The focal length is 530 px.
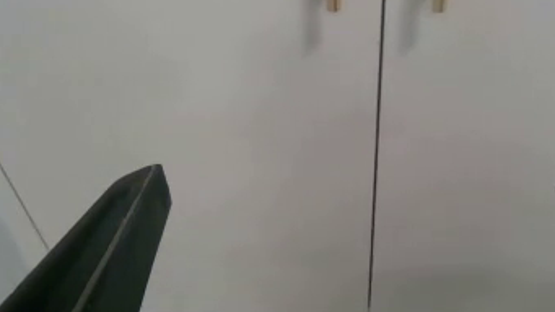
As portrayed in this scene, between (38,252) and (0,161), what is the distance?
0.153m

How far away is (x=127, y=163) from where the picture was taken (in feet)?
1.850

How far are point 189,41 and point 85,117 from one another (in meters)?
0.141

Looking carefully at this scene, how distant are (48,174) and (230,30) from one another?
0.272m

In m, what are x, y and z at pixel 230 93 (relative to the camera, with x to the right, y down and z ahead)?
(-0.042, -0.056, 0.494)

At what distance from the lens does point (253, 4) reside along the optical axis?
1.430 feet

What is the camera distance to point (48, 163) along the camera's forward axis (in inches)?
22.59

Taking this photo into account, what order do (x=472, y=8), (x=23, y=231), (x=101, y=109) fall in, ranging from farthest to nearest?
(x=23, y=231)
(x=101, y=109)
(x=472, y=8)

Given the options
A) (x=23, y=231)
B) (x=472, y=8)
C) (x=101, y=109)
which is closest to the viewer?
(x=472, y=8)

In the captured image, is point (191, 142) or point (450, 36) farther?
point (191, 142)

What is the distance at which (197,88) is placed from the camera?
49.4 centimetres

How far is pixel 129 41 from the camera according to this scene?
0.470m

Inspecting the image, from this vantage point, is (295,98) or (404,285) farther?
(404,285)

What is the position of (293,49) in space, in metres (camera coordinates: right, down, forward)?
(0.015, -0.089, 0.459)

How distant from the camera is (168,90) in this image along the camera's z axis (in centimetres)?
49.9

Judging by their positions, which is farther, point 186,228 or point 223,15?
point 186,228

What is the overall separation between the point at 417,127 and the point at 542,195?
0.170 metres

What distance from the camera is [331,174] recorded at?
548 mm

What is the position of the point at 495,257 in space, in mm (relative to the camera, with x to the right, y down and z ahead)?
(263, 122, 612)

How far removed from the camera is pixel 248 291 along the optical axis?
2.308ft

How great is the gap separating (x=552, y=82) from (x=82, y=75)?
16.38 inches

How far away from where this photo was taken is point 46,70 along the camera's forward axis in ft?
1.634

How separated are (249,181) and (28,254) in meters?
0.322
